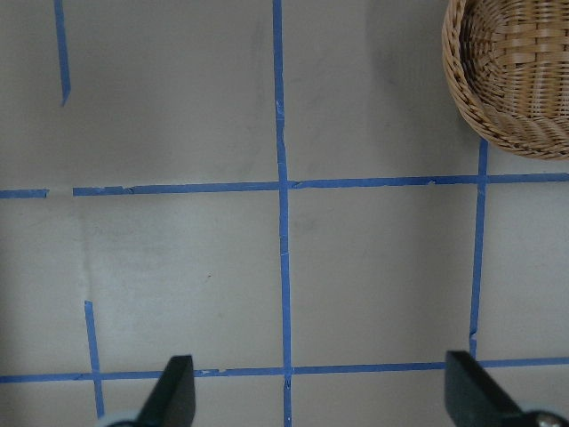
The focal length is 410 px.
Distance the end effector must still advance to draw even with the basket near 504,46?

31.6cm

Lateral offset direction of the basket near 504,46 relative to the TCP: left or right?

Right

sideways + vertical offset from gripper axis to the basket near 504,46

Right 22.6cm, then up 20.7cm

